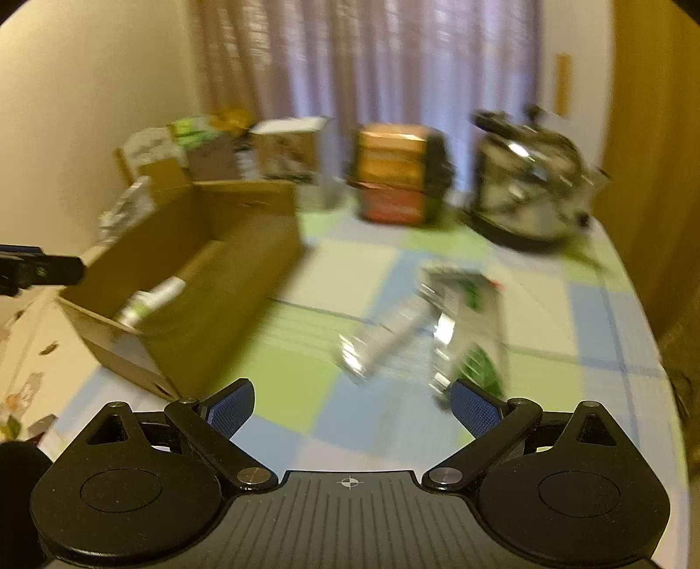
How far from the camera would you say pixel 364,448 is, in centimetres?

Roughly 28.4cm.

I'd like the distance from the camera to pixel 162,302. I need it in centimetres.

Somewhere near 27.0cm.

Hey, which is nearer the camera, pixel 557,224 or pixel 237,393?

Pixel 237,393 sits closer.

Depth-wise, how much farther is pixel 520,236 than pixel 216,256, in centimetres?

16.6cm behind.

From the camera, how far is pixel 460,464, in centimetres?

Approximately 6.1cm.

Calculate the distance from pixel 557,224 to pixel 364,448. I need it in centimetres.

My estimate is 45.9cm.

